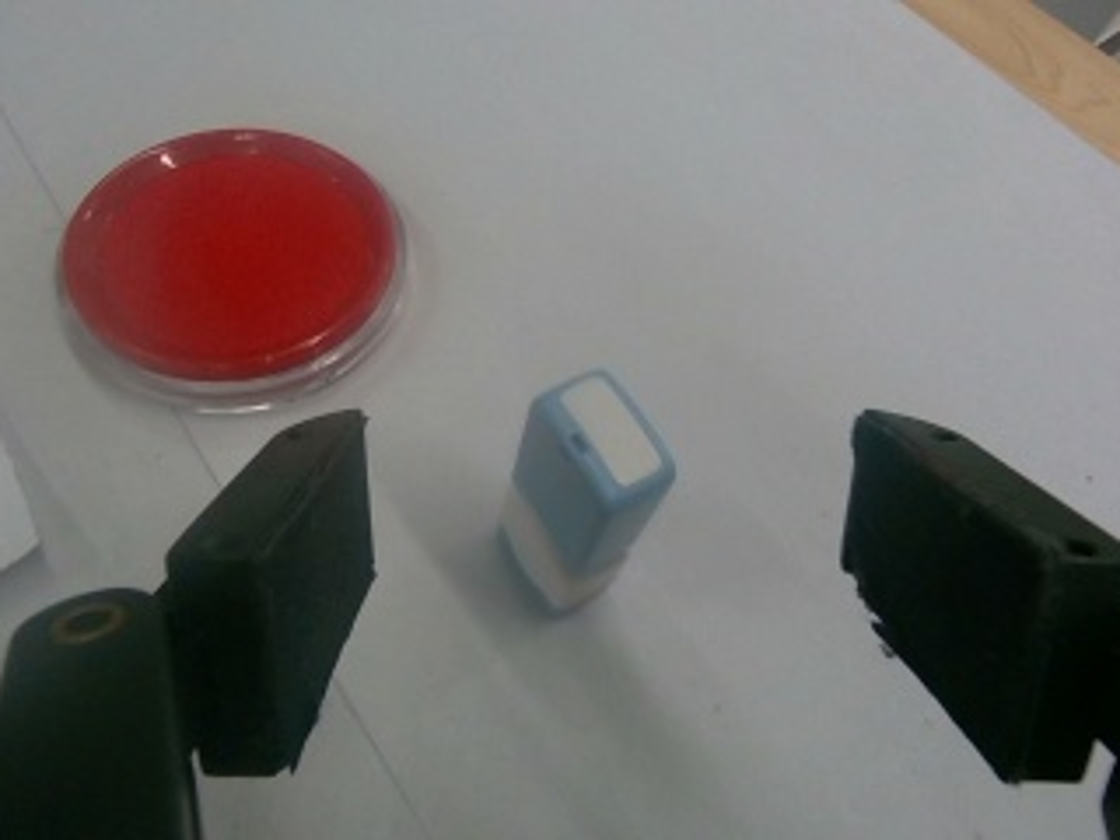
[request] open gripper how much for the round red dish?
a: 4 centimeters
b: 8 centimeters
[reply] b
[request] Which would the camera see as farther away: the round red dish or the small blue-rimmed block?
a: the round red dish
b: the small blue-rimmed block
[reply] a
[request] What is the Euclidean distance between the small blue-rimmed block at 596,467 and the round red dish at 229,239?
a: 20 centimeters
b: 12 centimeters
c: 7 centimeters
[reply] b
